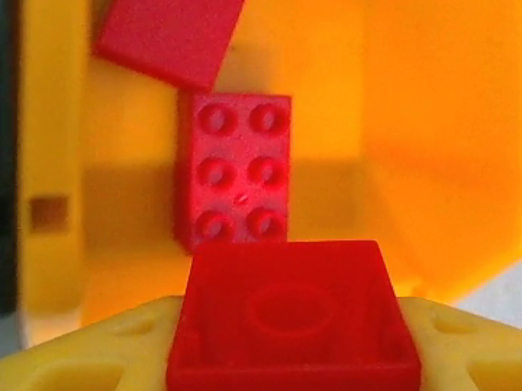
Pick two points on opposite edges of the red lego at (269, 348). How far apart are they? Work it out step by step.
Actual size ≈ 3.0 cm
Edges: (171, 348), (415, 348)
Size in pixels = 415 - 171 = 244 px
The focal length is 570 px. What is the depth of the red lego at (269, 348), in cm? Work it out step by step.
Depth = focal length * actual size / size in pixels = 570 * 3.0 / 244 = 7.0 cm
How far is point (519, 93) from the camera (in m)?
0.14
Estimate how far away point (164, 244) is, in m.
0.18
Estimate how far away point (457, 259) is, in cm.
15.8
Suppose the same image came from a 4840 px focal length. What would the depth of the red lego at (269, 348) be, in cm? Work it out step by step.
Depth = focal length * actual size / size in pixels = 4840 * 3.0 / 244 = 59.5 cm
